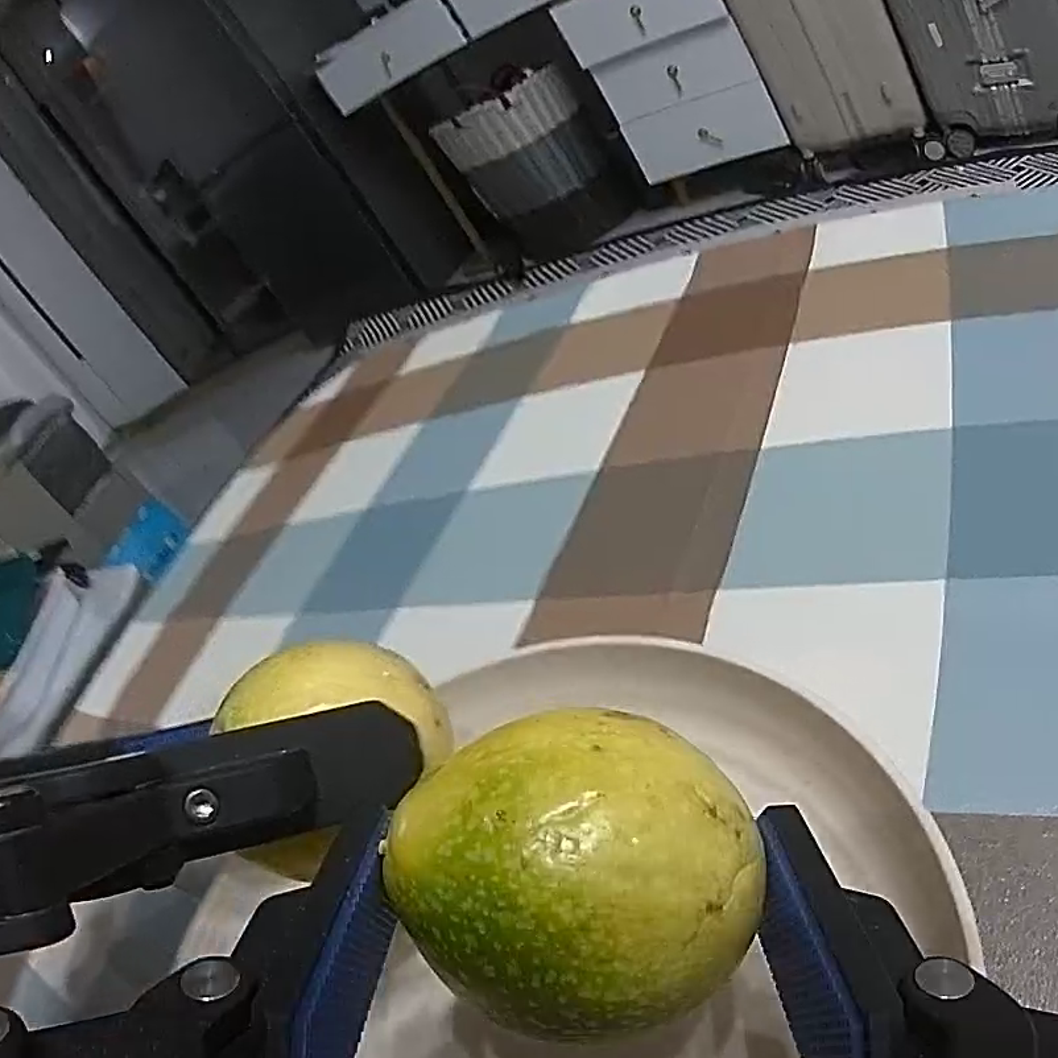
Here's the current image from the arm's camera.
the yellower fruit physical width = 0.05 m
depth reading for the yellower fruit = 0.09 m
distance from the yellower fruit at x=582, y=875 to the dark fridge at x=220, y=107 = 2.32 m
